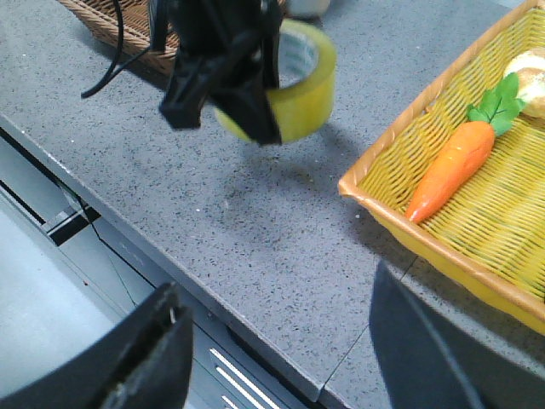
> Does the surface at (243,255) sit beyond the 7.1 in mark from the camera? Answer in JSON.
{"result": true}
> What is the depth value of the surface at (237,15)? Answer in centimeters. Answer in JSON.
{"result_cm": 25.6}
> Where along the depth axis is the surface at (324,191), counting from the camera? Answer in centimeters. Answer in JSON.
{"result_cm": 40.2}
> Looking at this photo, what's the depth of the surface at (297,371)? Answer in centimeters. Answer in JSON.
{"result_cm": 29.9}
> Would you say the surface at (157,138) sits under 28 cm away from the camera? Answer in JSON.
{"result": false}
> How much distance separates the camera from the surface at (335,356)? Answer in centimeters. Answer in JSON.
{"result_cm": 30.5}
